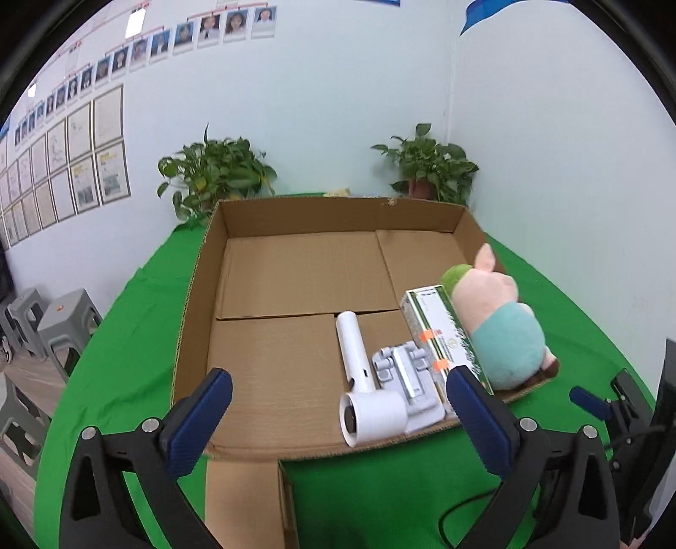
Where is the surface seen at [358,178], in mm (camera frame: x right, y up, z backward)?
(124, 615, -1356)

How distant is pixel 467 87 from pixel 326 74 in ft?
2.265

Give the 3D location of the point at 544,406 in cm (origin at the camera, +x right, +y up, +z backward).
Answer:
(37.0, -20.8, -31.3)

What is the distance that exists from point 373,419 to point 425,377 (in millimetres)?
116

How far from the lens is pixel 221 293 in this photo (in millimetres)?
420

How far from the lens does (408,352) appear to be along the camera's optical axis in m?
0.359

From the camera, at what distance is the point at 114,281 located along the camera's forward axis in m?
1.378

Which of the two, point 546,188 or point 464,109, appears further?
point 464,109

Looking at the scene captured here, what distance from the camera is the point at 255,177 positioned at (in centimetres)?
105.9

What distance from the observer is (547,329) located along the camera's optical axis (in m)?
0.489

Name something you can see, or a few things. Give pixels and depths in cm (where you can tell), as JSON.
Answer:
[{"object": "smaller cardboard box", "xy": [249, 503]}, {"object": "white hair dryer", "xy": [359, 380], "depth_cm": 31.0}, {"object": "plush pig", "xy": [503, 330], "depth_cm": 30.2}, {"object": "green-and-white carton", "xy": [444, 334], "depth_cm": 35.7}, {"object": "shallow cardboard box", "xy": [296, 296], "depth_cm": 43.7}, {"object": "grey-white plastic holder", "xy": [406, 380], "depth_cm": 33.0}]

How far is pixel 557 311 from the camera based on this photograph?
1.786 feet

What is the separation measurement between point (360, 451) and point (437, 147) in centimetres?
130.9

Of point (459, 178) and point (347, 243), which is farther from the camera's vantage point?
point (459, 178)

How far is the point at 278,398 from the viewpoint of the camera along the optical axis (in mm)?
319

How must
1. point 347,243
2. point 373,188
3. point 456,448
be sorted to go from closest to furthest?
point 456,448 → point 347,243 → point 373,188

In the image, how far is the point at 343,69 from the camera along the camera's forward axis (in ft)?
3.146

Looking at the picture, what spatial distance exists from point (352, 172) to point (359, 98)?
0.423 metres
